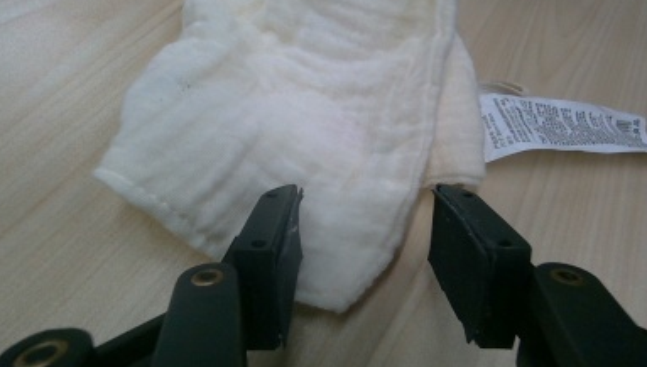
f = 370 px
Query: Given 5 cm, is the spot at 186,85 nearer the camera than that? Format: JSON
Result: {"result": false}
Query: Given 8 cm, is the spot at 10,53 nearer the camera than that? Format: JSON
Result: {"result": false}
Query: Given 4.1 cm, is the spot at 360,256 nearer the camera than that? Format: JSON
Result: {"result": false}
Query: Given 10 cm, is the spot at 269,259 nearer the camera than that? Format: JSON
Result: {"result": true}
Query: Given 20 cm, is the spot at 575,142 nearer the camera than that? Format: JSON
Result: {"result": true}
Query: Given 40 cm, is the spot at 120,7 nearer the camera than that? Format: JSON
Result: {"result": true}
